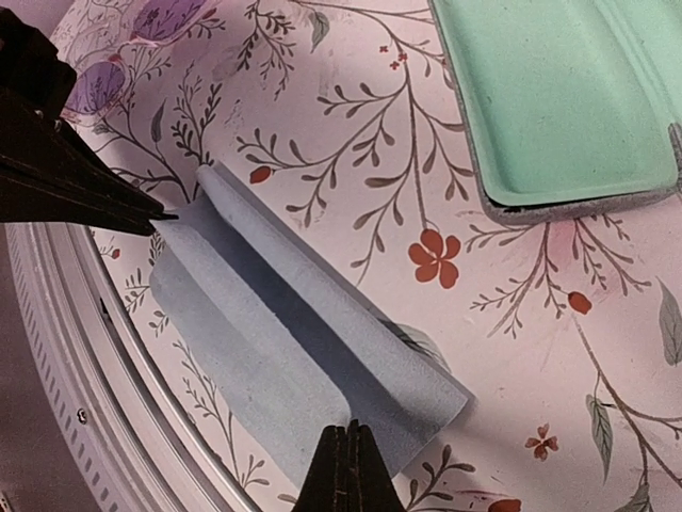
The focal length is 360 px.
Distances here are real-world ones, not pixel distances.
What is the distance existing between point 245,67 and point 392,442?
0.569ft

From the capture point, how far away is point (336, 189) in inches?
5.10

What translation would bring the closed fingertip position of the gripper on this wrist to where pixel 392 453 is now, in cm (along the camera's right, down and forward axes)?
(1.5, 1.3, 1.2)

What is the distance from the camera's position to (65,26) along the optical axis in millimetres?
333

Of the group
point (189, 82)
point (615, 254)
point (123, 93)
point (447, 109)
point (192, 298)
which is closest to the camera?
point (615, 254)

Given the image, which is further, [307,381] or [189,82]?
[189,82]

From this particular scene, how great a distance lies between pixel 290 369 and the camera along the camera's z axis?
124mm

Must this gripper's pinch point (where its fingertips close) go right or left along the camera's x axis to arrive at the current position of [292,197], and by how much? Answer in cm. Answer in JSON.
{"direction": "left", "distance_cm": 2.0}

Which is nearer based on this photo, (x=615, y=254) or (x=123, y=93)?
(x=615, y=254)

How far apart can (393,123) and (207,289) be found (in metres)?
0.10

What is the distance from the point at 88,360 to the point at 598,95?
0.925 ft

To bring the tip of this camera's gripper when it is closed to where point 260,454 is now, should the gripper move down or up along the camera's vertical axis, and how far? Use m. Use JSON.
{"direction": "down", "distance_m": 0.026}

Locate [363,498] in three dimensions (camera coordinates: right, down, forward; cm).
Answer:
(0.4, 4.8, 6.0)

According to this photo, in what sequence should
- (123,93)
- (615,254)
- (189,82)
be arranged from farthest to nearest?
(123,93)
(189,82)
(615,254)

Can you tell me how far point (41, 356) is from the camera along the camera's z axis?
203mm

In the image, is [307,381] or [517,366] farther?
[307,381]

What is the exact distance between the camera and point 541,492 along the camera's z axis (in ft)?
0.28

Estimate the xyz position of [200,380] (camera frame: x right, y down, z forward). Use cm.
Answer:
(-6.0, 5.4, 14.1)

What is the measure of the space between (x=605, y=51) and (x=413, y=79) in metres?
0.07

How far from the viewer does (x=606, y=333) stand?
88 mm

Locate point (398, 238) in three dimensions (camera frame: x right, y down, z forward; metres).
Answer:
(0.018, -0.005, 0.118)

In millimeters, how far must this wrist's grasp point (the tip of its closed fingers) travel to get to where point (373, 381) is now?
23

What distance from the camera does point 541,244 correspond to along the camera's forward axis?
0.10 m

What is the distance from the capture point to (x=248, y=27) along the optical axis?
0.540 ft

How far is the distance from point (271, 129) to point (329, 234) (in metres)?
0.06

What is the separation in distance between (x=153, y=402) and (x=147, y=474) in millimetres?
44

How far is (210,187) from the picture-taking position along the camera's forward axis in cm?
14.9
